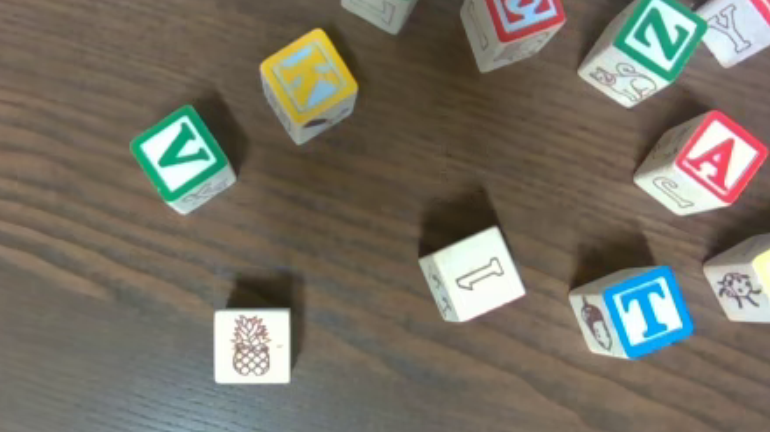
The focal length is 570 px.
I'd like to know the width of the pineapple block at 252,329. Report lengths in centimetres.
2.9

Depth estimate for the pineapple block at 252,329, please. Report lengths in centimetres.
22.8

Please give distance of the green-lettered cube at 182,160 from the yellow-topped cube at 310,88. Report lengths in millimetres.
59

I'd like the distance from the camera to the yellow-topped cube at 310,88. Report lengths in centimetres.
22.8

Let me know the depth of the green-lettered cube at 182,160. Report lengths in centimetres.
22.8

